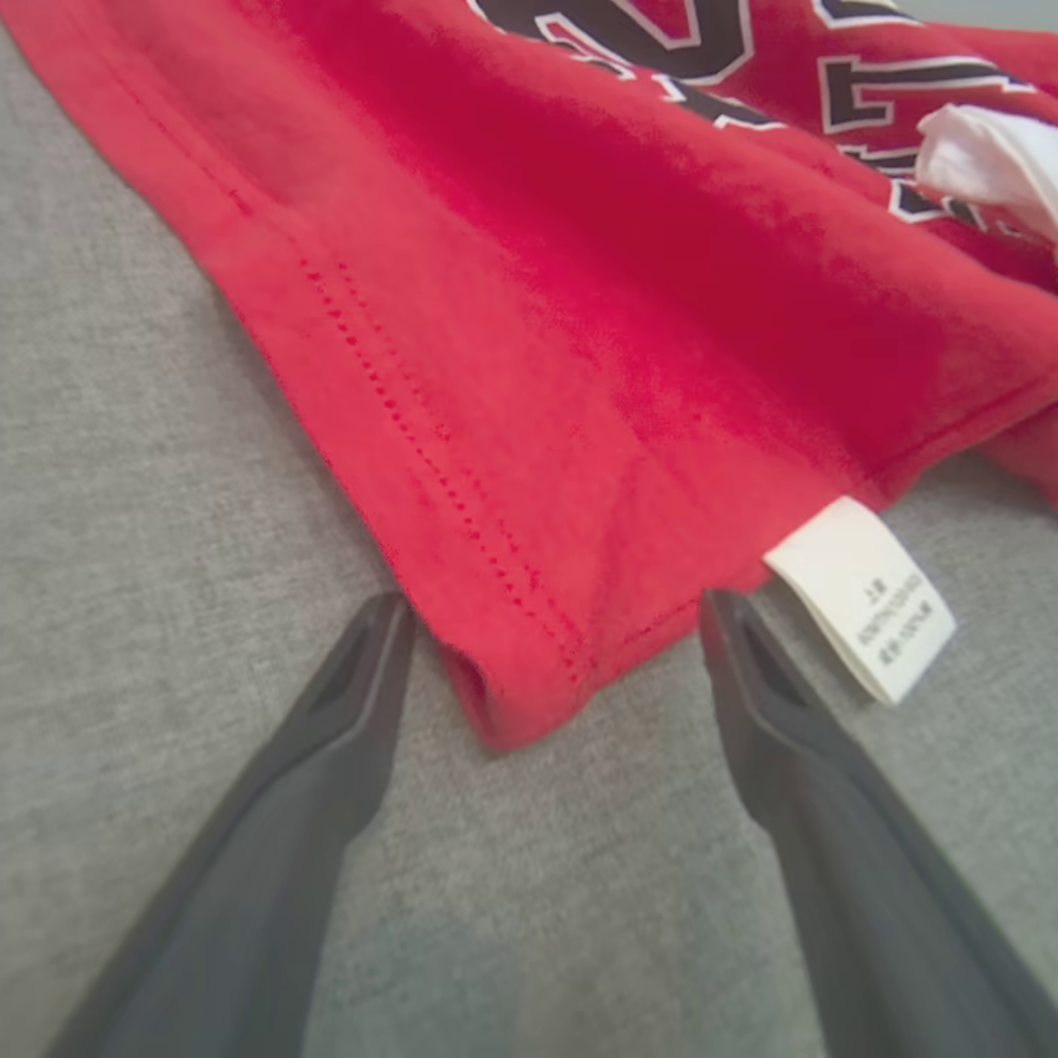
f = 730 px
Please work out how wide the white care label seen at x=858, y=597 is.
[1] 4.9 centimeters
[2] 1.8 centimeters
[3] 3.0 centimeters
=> 3
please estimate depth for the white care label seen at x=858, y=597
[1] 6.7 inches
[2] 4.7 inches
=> 2
